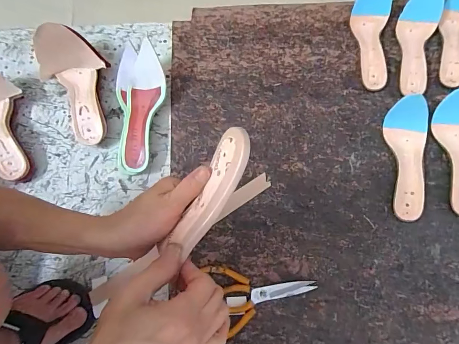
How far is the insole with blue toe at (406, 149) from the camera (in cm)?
56.2
